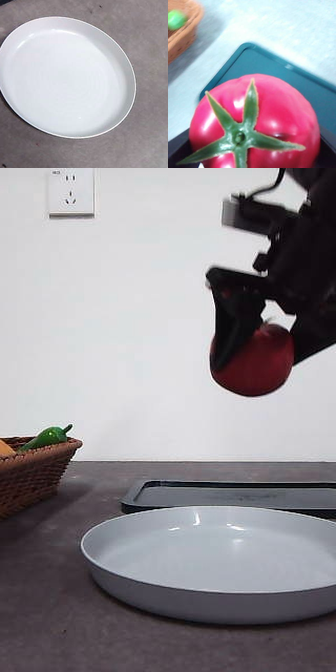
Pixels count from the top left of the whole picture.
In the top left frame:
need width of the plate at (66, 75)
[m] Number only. 0.187
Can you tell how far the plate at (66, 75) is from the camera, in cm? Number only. 35.9
